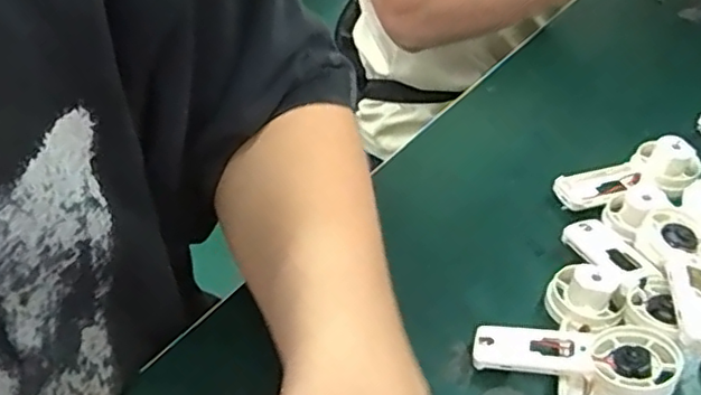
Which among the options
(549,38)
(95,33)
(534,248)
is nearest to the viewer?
(95,33)

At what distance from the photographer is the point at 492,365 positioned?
33.9cm

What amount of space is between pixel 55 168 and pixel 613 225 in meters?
0.314

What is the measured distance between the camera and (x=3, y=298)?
0.243m

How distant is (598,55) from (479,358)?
377 millimetres

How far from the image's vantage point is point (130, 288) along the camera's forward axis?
31.0cm

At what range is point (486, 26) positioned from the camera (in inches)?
22.49

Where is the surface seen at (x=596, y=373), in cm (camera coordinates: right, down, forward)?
(11.5, 8.4, 32.6)

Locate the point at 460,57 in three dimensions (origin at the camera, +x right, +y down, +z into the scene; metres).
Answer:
(0.108, -0.138, 0.712)

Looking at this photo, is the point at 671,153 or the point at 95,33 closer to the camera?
the point at 95,33

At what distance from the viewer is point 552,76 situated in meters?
0.603

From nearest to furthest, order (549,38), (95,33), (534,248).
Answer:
(95,33), (534,248), (549,38)

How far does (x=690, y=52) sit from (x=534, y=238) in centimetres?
28.5

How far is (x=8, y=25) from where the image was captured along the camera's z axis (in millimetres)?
203

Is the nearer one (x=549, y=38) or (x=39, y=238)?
(x=39, y=238)

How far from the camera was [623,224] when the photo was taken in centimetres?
41.2

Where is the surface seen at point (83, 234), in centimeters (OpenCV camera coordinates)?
(-10.6, 1.5, 26.0)

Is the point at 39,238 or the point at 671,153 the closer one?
the point at 39,238

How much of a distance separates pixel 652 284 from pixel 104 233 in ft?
0.910

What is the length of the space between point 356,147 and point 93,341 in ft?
0.524

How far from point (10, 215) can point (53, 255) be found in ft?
0.105

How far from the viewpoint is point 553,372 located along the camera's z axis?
0.334m

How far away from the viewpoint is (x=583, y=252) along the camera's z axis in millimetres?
387
